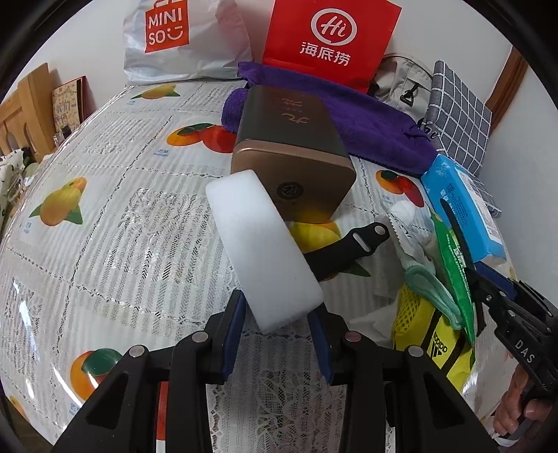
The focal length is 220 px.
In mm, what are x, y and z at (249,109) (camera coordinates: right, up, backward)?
(-19, 100, -139)

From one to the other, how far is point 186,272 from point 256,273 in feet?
0.207

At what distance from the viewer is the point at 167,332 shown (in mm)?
109

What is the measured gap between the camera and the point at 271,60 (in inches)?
12.00

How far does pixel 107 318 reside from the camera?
0.101m

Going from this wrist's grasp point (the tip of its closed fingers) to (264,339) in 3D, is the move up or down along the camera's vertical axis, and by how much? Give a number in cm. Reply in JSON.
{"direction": "down", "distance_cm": 2.4}

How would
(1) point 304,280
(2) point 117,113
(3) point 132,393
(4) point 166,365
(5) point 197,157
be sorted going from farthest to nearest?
(2) point 117,113
(5) point 197,157
(1) point 304,280
(4) point 166,365
(3) point 132,393

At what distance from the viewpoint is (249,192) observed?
0.346 ft

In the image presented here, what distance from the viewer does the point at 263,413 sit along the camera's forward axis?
0.096 meters

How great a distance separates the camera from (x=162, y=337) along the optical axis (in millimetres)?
106

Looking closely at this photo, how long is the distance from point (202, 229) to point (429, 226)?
0.826 ft

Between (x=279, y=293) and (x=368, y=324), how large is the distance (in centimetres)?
8.8

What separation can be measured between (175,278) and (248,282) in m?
0.063

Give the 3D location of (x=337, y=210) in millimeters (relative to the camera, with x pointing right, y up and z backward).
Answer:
(56, 29, -188)

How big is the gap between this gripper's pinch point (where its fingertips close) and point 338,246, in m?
0.070

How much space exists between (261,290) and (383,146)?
9.40 inches

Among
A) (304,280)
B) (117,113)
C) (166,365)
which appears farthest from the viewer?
(117,113)

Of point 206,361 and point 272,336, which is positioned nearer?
point 206,361

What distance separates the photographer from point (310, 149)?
12.3 cm

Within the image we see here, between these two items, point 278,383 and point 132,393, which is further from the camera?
point 278,383

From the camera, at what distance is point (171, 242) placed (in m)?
0.138

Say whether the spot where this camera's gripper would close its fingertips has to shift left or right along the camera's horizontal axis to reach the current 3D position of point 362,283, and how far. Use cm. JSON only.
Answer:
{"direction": "right", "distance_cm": 6.8}

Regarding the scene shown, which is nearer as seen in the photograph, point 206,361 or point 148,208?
point 206,361

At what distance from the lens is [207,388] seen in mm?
98

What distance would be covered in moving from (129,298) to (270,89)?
0.208 metres

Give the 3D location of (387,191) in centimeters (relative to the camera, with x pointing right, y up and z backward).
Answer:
(13.3, 6.1, -22.5)

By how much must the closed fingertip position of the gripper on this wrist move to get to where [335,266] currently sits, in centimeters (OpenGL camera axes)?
(4.5, 1.6, -2.6)
